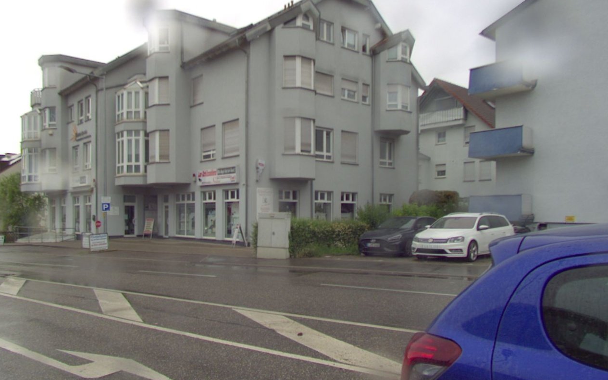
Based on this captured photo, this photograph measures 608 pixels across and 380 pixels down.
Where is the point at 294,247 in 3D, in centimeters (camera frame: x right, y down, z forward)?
(-34, 196, 1670)

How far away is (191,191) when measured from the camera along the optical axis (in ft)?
83.9

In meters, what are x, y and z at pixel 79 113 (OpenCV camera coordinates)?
(-14.64, -4.87, 30.03)

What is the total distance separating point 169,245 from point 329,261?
11681 millimetres

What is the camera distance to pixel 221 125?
23.7m

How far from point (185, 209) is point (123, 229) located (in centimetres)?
499

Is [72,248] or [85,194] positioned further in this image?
[85,194]

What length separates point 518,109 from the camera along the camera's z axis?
70.2ft

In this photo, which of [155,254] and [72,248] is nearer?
[155,254]

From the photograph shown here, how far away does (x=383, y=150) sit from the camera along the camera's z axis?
33.1m

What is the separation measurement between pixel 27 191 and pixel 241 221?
63.8ft

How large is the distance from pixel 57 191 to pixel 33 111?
22.9 feet

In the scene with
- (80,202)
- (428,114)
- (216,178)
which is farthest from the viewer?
(428,114)

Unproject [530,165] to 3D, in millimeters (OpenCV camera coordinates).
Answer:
(9140, -912, 20988)

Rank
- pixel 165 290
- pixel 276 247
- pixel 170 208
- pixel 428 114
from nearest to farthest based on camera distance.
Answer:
1. pixel 165 290
2. pixel 276 247
3. pixel 170 208
4. pixel 428 114

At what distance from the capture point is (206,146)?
2470cm

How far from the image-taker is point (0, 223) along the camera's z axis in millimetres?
45228

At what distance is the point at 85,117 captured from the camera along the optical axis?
2902cm

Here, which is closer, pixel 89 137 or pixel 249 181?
pixel 249 181

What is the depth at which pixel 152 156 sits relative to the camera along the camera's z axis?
2544 centimetres

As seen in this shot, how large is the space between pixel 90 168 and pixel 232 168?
42.4 feet

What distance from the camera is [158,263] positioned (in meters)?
16.5

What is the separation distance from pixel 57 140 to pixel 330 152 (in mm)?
18828
